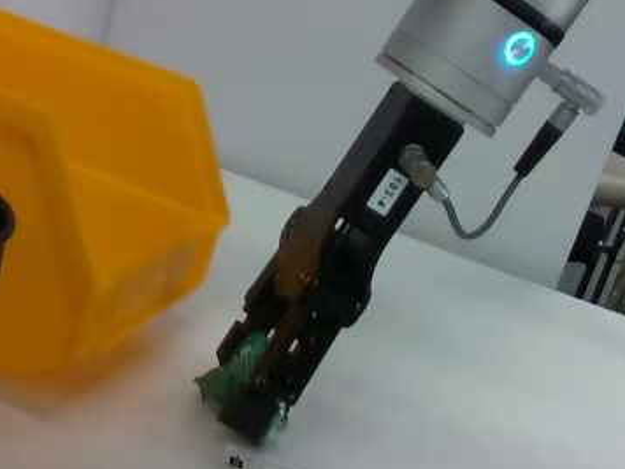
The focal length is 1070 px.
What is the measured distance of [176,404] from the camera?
466 millimetres

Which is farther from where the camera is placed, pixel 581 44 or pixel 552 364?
pixel 581 44

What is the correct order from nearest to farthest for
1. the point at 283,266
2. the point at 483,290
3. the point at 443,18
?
the point at 443,18 → the point at 283,266 → the point at 483,290

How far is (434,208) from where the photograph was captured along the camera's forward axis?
83.3 centimetres

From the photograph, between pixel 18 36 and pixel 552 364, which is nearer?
pixel 18 36

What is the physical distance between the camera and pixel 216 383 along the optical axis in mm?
458

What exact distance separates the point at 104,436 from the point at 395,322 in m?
0.251

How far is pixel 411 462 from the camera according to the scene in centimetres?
47.9

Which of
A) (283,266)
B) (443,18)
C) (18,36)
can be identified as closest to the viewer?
(443,18)

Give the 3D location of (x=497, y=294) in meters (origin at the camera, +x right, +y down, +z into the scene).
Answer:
(0.128, 0.041, 0.740)

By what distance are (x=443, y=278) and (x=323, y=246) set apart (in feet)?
1.101

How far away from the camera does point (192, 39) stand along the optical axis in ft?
2.776

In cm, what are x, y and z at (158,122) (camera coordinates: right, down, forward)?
(-7.4, -5.5, 51.6)

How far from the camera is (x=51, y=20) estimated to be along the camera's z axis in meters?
0.771

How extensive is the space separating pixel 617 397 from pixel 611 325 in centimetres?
13.0

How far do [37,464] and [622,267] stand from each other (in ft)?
7.522

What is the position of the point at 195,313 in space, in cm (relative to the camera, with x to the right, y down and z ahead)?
(-6.2, 4.2, 56.5)

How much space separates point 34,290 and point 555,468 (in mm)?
264

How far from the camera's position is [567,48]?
2.568ft

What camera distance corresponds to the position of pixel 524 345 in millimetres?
663

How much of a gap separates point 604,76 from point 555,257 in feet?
0.463

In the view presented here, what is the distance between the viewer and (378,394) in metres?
0.536

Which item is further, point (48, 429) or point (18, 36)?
point (18, 36)
